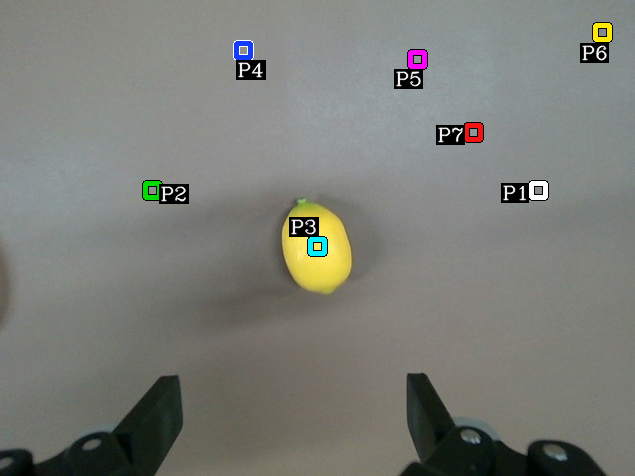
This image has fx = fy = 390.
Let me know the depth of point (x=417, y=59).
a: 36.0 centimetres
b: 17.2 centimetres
a

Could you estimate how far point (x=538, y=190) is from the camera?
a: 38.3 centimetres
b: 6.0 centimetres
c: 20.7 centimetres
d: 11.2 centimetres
a

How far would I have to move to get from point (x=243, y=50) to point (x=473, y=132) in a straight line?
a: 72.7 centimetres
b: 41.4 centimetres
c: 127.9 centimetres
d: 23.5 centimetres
d

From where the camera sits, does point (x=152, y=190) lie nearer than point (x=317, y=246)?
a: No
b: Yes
a

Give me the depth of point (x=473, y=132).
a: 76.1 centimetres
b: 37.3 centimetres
b

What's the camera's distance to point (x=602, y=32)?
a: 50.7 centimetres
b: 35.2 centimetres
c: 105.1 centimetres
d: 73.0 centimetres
b

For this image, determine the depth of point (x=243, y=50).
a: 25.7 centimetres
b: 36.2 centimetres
b

